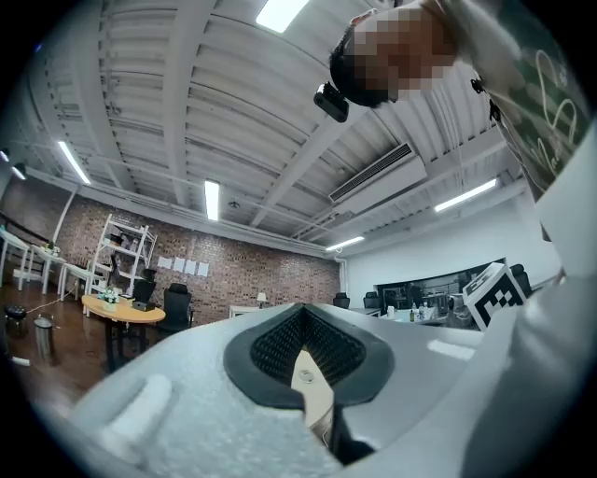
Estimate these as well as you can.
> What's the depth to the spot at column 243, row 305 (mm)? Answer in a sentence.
From where the picture was taken, the spot at column 243, row 305 is about 2903mm away.
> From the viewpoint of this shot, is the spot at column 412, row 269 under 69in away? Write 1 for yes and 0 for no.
0
